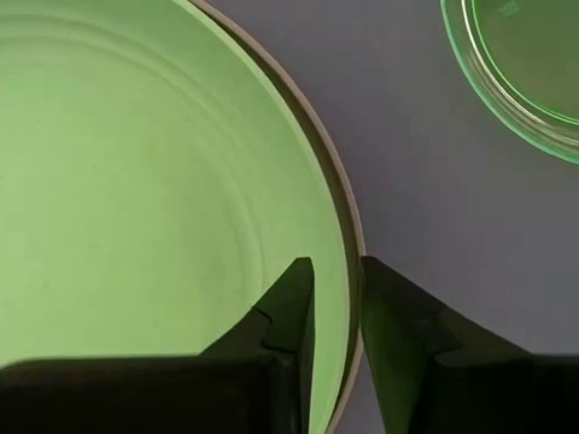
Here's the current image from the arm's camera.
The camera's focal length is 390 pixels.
Given the spot at pixel <512, 54> and the spot at pixel <381, 282>, return the one closer to the camera.
=> the spot at pixel <381, 282>
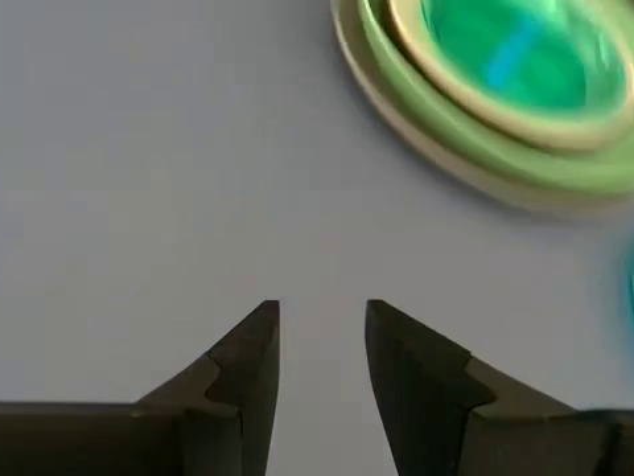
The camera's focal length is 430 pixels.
Given the spot at pixel <242, 278> and the spot at pixel <547, 164>, return the one closer to the camera.
=> the spot at pixel <242, 278>
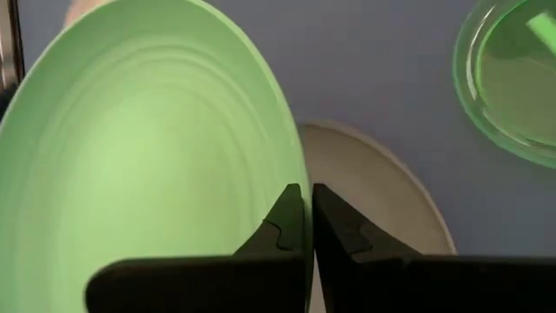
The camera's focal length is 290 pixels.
Given the spot at pixel <445, 252> and the spot at pixel <66, 123>, return the one closer to the camera.
=> the spot at pixel <66, 123>
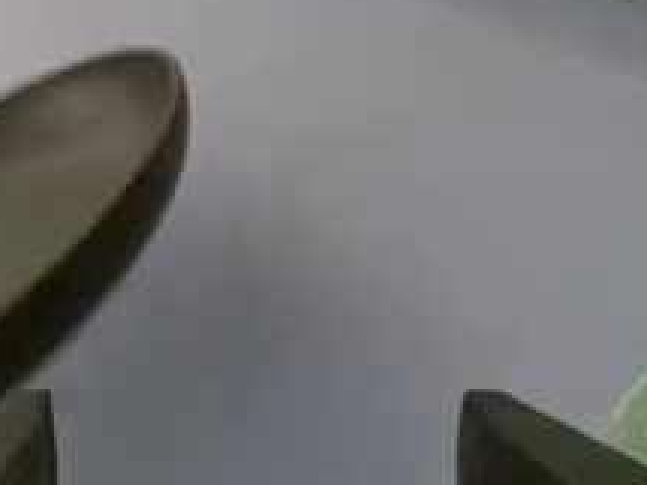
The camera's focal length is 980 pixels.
Given the spot at pixel <561, 384> and the spot at pixel <85, 465>, return the one closer to the camera.
=> the spot at pixel <561, 384>
